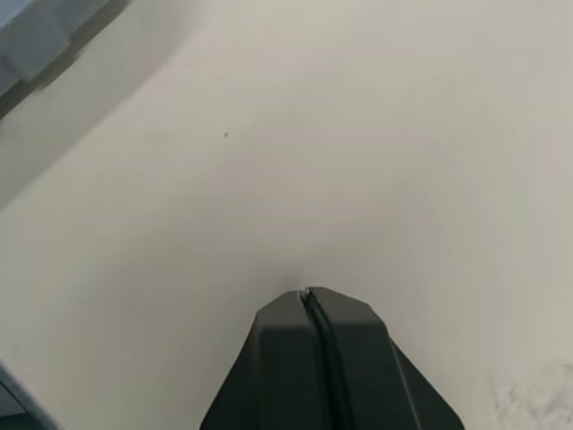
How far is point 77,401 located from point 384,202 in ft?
0.258

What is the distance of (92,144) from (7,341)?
0.048 m

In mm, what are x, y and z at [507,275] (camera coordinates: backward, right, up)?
(-117, 47, -13)

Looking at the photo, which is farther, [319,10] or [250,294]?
[319,10]

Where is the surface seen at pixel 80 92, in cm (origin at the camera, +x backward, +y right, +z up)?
(-12.8, -5.0, 2.9)

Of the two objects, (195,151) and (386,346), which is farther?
(195,151)

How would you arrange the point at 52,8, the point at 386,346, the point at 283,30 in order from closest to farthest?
the point at 386,346, the point at 52,8, the point at 283,30

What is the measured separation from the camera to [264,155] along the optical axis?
12.5cm

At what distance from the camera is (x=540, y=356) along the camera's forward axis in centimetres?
11.2

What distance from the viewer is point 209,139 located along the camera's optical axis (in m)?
0.126

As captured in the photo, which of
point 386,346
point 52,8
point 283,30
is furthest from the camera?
point 283,30

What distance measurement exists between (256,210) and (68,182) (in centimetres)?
4.4

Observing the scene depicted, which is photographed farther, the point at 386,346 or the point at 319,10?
the point at 319,10

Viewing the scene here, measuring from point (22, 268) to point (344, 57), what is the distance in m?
0.090

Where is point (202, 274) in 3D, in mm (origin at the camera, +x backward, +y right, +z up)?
(-116, -18, -13)

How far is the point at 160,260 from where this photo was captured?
117mm

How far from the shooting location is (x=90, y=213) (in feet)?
0.394

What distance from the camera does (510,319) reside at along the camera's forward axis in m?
0.114

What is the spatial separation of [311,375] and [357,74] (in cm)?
8.5

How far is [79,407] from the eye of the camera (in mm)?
106

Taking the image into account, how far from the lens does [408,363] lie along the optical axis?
0.240 ft

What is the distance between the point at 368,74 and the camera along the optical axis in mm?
132

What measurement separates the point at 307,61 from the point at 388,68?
19 millimetres
